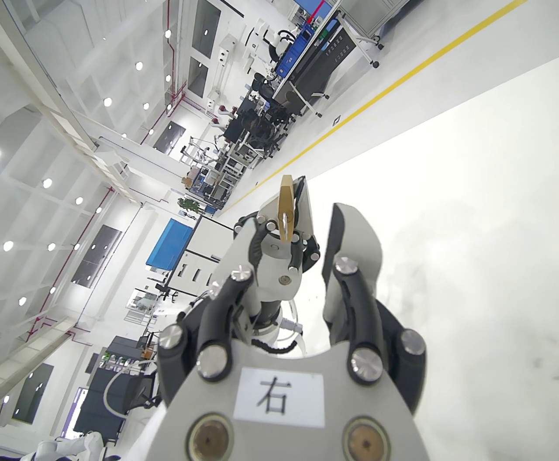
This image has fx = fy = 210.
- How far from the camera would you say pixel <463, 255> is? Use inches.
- 9.1 in or so.
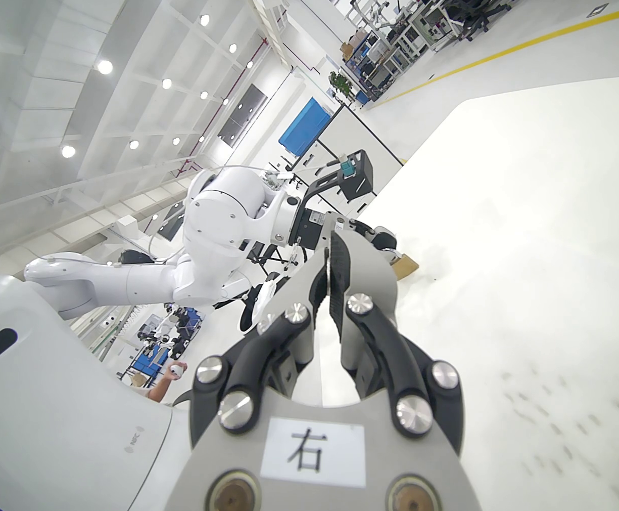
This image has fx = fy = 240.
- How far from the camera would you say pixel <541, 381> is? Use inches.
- 6.8 in or so.
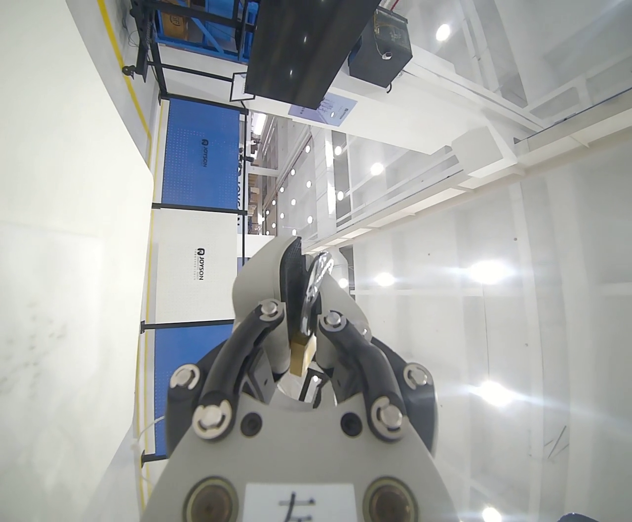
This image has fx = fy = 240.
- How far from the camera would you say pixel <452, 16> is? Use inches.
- 160.3 in or so.
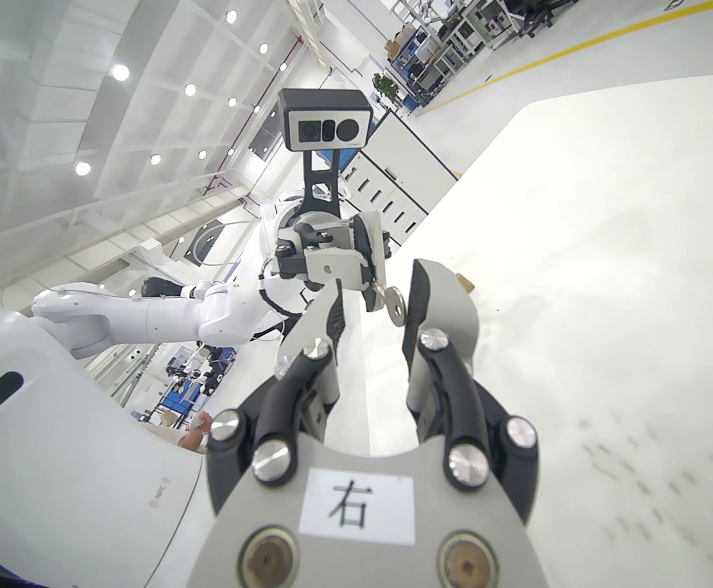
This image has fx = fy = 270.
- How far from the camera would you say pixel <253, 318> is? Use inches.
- 19.1 in or so.
